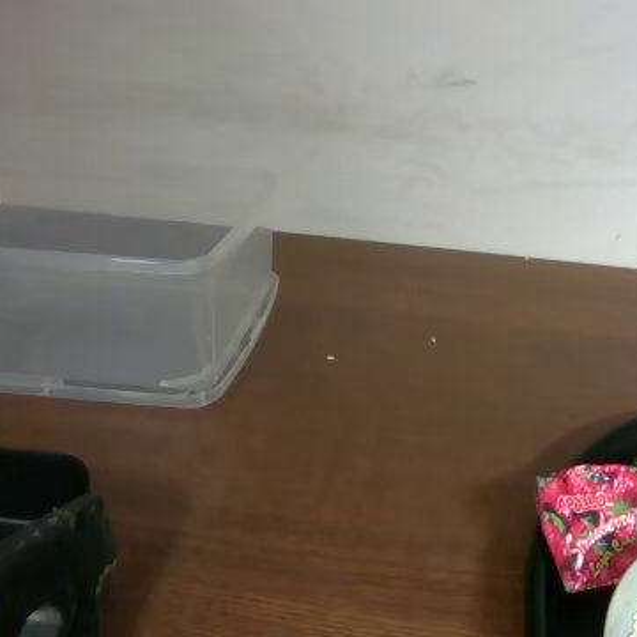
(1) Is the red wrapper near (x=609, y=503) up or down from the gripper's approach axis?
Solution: Go down.
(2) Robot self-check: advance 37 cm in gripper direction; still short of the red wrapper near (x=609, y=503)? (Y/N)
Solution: N.
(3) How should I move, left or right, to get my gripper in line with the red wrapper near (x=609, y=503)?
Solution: Right, judging by the image.
